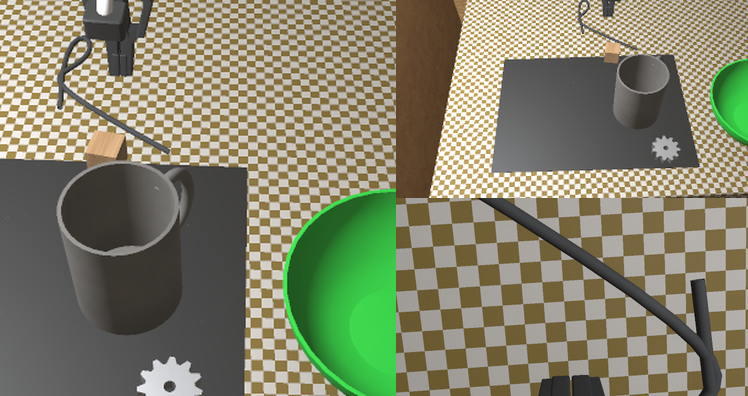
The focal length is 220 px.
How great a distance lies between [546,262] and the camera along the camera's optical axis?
9.9cm

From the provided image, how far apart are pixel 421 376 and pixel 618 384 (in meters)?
0.090

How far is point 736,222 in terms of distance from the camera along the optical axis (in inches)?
3.94

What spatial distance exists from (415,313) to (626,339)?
0.095 metres

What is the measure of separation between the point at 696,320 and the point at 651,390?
0.038 metres

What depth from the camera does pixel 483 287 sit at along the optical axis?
9.9cm

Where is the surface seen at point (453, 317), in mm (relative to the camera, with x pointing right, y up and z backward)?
(-53, -9, -99)

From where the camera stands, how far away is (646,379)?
10.5 centimetres

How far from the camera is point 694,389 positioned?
10.6 centimetres

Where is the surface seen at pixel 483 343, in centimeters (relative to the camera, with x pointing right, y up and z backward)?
(-4.0, -2.1, -10.1)

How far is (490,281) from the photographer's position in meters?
0.099

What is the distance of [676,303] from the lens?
0.335 ft

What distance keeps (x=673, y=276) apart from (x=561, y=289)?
1.99 inches

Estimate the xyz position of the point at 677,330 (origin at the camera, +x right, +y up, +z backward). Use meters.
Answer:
(0.046, -0.015, -0.099)

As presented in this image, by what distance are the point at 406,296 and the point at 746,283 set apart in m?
0.152

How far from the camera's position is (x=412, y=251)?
0.317 feet

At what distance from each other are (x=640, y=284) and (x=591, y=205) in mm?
41

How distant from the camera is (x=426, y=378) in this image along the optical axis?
101 millimetres
